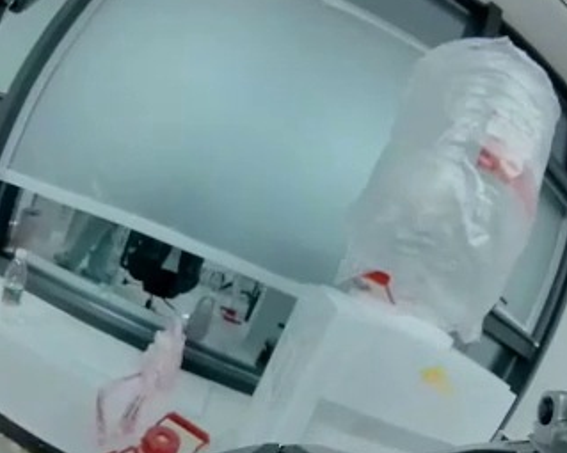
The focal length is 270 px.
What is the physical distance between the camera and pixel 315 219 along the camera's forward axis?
962mm

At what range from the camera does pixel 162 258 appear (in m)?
1.009

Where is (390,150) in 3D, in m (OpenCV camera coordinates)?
(0.164, -0.125, 0.426)

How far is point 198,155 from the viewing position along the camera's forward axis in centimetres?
95.5

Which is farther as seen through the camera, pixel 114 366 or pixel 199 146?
pixel 199 146

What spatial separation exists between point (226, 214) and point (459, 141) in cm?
74.3

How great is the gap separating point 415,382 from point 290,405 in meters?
0.141

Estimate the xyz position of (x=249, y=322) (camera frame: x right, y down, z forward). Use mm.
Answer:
(-140, 390, 1052)

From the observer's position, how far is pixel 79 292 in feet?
2.984

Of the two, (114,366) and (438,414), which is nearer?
(438,414)

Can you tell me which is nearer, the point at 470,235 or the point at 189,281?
the point at 470,235

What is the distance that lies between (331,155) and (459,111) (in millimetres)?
647

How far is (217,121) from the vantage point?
97.1cm

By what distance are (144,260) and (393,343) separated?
1.012m

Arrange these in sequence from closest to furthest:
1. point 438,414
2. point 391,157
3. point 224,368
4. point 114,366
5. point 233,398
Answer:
1. point 438,414
2. point 391,157
3. point 114,366
4. point 233,398
5. point 224,368

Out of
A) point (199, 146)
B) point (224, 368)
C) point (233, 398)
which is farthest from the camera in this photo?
point (199, 146)

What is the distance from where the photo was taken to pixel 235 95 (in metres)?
0.985

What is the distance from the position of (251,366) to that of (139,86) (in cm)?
117.5

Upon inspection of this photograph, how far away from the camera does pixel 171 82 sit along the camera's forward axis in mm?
973

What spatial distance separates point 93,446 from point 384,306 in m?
0.826

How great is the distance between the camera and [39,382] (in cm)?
48.5

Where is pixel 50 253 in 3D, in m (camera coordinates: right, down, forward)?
(-1.019, 0.047, 0.977)

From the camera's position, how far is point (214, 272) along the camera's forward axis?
105.6 centimetres
